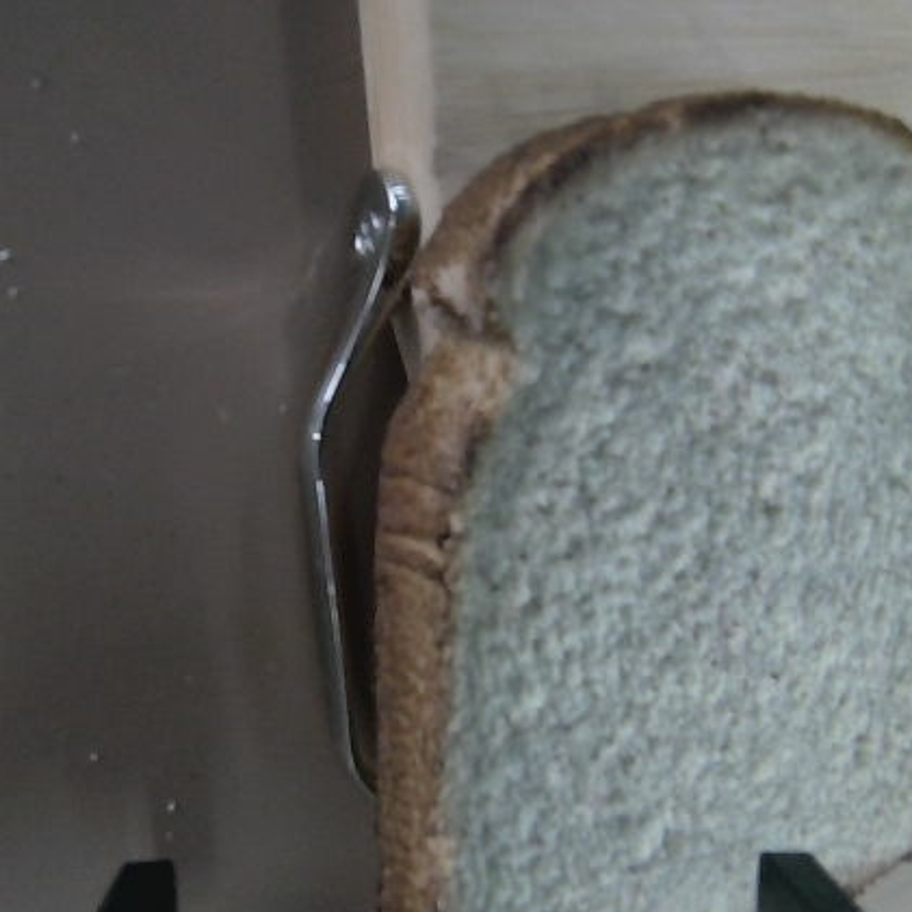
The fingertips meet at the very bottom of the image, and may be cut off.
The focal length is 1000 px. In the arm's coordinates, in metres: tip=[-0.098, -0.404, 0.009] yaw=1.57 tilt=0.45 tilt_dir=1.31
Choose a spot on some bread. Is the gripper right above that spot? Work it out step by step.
Bread: pixel (681, 453)
Going straight down, the gripper lands at: (461, 889)
Gap right in the picture ~ 0.027 m
Gap up in the picture ~ 0.070 m
Picture right, in the arm's axes = (cos(yaw), sin(yaw)) = (cos(1.57), sin(1.57)) = (0.001, 1.000)
Picture up, in the arm's axes = (-sin(yaw), cos(yaw)) = (-1.000, 0.001)
Move = gap right * picture right + gap up * picture up = 0.027 * (0.001, 1.000) + 0.070 * (-1.000, 0.001) = (-0.070, 0.027) m
Goal = tip + move = (-0.098, -0.404) + (-0.070, 0.027) = (-0.168, -0.377) m
Distance to move = sqrt((-0.070)**2 + 0.027**2) = 0.075 m
Lined up (within 0.02 m)? 0.075 >= 0.02, so no
